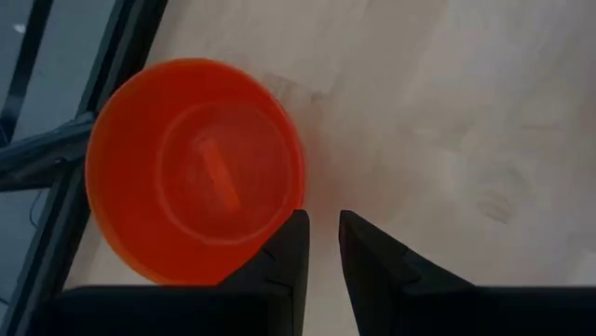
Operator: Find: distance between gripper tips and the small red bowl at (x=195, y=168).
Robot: 12.3 centimeters
